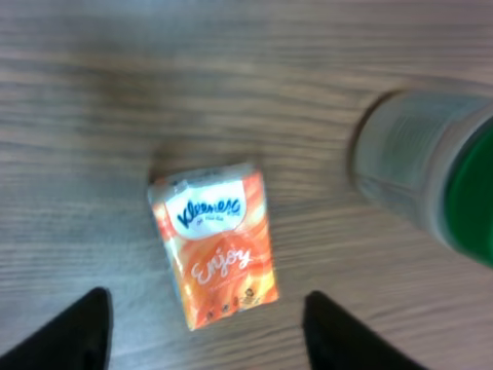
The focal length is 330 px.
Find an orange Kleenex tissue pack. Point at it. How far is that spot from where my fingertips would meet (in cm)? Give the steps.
Where the fingertips would meet: at (210, 306), depth ≈ 9.5 cm
Orange Kleenex tissue pack: at (217, 244), depth ≈ 15.4 cm
Ahead = object depth - fingertip depth = 15.4 - 9.5 = 5.9 cm
Right of the fingertips ≈ 0.3 cm
Down from the fingertips ≈ -0.7 cm
Distance = sqrt(ahead^2 + right^2 + down^2) = sqrt(5.9^2 + 0.3^2 + (-0.7)^2) = 5.9 cm
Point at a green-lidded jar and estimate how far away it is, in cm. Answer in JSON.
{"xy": [461, 185], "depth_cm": 12.2}
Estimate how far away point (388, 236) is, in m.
0.21
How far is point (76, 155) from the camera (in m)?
0.15
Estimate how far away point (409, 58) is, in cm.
17.4
